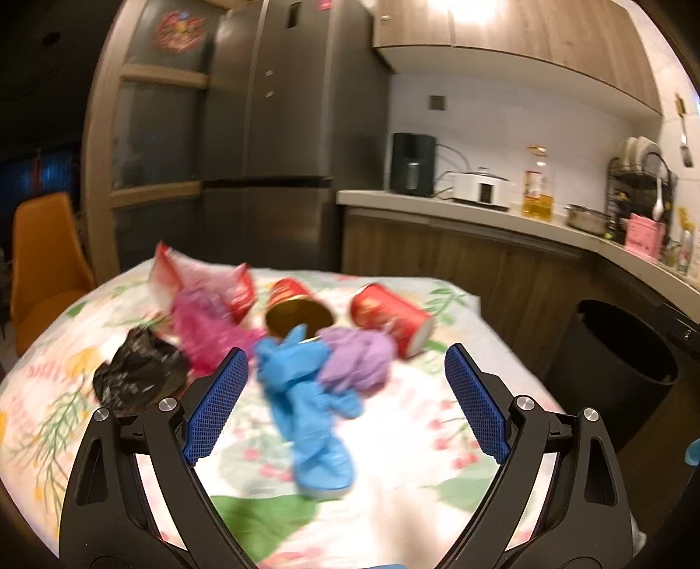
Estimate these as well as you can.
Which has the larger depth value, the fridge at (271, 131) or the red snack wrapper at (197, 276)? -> fridge
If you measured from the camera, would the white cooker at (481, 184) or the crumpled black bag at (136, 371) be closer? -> crumpled black bag
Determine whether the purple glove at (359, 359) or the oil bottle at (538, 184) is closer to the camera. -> purple glove
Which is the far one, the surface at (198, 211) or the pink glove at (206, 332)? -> surface at (198, 211)
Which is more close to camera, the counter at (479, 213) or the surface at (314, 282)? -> surface at (314, 282)
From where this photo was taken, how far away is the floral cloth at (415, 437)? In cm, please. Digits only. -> 18.7
